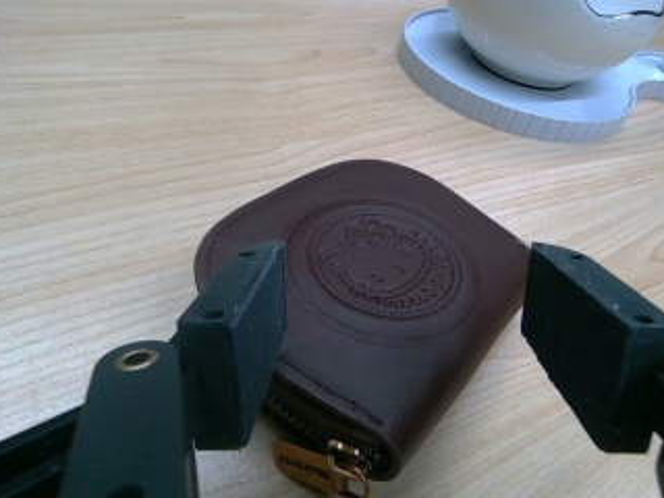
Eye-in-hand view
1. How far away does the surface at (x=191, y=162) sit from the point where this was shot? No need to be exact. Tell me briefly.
That's 206 mm.
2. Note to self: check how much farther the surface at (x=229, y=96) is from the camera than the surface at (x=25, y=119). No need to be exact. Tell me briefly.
Roughly 38 mm.
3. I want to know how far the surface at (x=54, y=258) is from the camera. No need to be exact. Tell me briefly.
Maybe 162 mm.
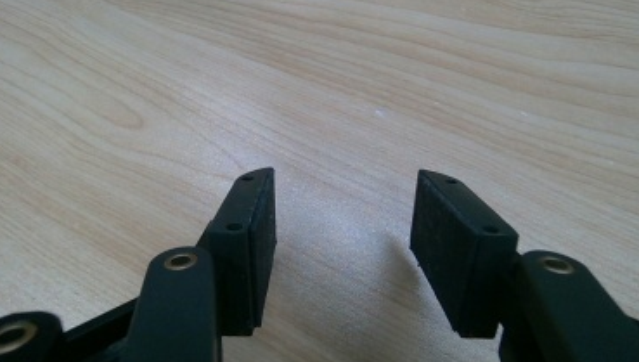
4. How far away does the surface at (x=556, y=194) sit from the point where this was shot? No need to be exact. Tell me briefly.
That's 125 mm.
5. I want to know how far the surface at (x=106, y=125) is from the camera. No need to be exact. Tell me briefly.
Maybe 134 mm.
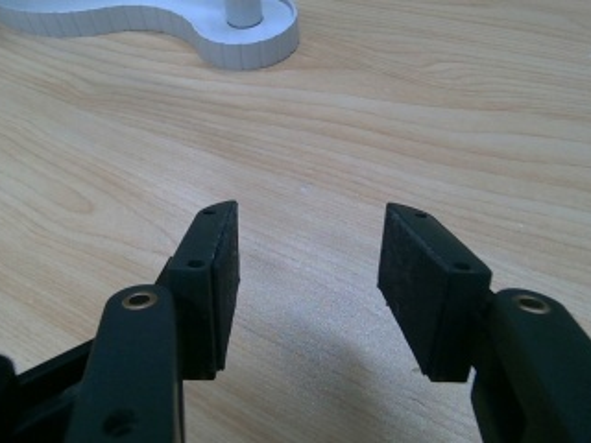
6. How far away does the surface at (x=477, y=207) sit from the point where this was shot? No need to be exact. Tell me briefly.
That's 158 mm.
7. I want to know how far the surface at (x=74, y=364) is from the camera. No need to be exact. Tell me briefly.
Maybe 68 mm.
